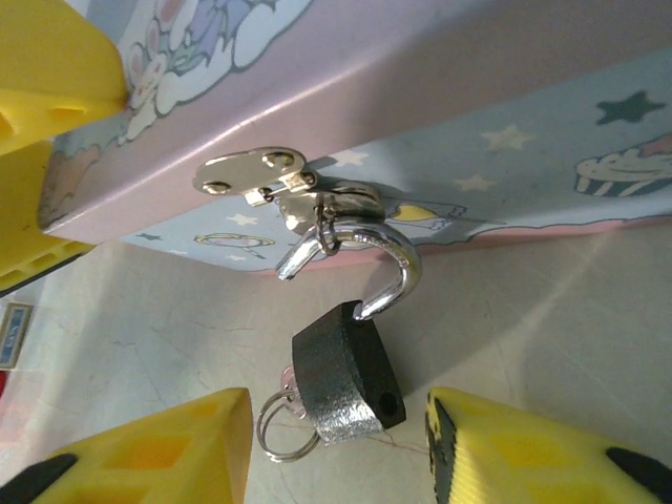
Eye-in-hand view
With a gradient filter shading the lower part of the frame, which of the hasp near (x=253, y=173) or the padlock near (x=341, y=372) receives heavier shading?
the padlock
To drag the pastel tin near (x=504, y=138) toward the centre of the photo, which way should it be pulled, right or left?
left
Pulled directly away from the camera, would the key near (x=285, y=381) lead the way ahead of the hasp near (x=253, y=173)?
yes
